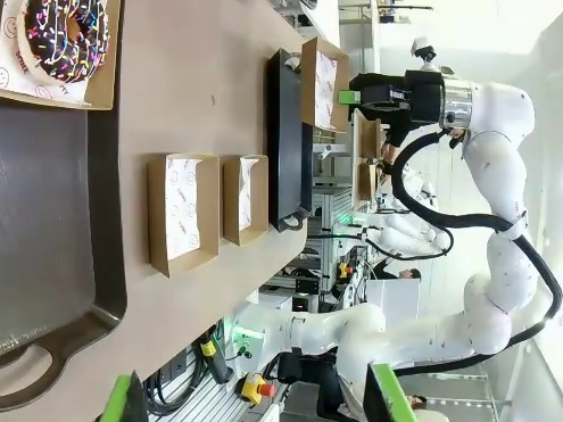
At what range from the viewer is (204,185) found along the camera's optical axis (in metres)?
0.58

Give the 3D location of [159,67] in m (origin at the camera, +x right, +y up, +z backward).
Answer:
(-0.150, 0.181, -0.481)

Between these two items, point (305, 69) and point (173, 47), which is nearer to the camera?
point (173, 47)

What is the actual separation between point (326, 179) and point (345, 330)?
1.86 metres

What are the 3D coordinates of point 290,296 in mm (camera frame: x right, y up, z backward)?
(62, -559, -2669)

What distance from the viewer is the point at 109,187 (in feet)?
1.23

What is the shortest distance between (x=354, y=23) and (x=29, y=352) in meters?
4.36

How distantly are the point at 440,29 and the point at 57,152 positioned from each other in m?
4.46

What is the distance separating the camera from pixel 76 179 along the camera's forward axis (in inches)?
13.92

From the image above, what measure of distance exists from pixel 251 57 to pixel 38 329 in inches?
24.77

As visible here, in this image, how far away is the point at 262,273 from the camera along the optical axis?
2.866 feet

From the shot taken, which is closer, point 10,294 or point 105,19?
point 10,294

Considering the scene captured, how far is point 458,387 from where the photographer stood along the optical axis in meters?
4.36

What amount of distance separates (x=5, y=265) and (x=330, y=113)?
1.817 ft

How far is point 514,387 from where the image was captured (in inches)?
142.27

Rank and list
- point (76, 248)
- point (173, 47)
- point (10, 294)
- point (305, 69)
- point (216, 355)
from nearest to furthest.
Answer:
point (10, 294) < point (76, 248) < point (173, 47) < point (305, 69) < point (216, 355)

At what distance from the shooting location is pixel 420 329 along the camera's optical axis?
2.968ft

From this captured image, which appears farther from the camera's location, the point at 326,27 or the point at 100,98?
the point at 326,27

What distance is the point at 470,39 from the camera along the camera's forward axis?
3787mm

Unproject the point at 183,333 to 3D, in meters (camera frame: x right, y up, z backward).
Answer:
(-0.139, -0.174, -0.558)

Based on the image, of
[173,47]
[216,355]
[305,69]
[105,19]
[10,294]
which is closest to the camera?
[10,294]

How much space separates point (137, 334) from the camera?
0.46m

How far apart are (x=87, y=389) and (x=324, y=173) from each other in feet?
8.28
